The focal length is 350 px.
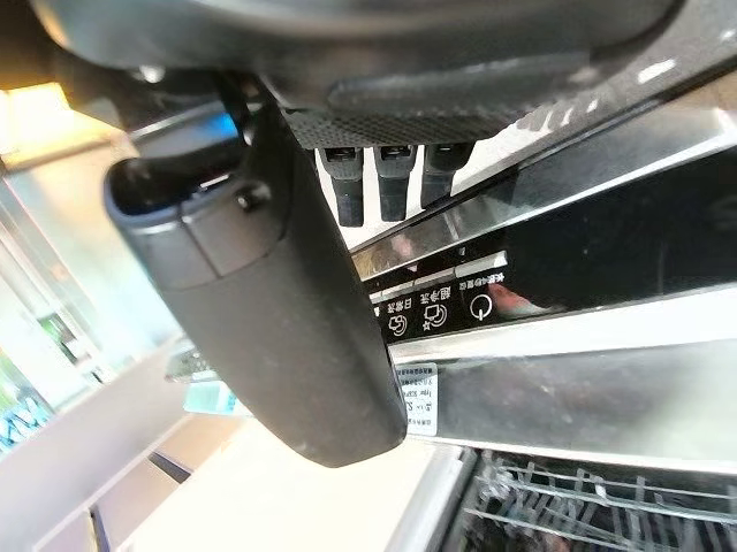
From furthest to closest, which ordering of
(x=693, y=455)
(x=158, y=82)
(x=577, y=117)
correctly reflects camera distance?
1. (x=577, y=117)
2. (x=693, y=455)
3. (x=158, y=82)

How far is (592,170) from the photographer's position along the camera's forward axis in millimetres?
107

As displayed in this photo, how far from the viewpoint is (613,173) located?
0.10 m

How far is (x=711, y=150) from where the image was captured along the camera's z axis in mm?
88

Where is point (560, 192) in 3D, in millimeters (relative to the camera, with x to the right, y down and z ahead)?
(62, -31, 114)

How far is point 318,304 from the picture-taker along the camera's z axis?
0.06m

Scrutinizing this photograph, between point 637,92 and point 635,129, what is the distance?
0.01 meters

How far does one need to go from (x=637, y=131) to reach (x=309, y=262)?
103mm

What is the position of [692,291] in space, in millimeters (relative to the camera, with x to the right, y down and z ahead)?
(81, 1, 88)

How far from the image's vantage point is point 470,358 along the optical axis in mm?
133

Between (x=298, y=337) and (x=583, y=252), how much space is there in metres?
0.09

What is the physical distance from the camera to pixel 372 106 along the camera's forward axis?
0.170ft

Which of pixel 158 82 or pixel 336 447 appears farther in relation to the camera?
pixel 336 447

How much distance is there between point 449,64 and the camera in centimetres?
4.4

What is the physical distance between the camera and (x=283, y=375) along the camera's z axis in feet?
0.23

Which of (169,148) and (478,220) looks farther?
(478,220)
